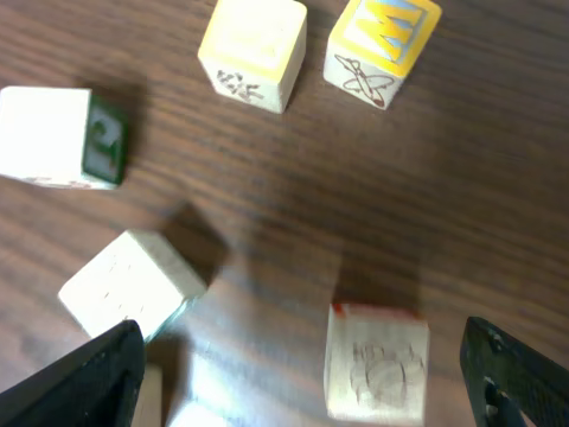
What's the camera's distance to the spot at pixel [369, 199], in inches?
Approx. 6.1 in
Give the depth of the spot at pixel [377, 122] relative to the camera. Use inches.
Approx. 6.2 in
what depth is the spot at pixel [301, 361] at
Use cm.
Approx. 14.9 cm
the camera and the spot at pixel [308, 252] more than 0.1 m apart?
Yes
